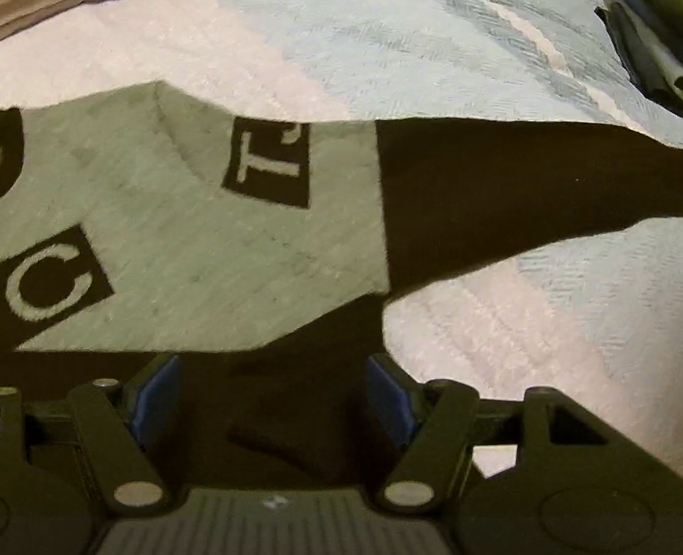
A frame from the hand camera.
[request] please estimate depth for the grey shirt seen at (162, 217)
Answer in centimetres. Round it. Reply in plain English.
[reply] It's roughly 24 centimetres from the lens.
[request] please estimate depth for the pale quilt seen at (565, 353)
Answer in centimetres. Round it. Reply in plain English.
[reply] It's roughly 24 centimetres from the lens.
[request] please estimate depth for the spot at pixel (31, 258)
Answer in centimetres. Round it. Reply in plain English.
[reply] It's roughly 21 centimetres from the lens.
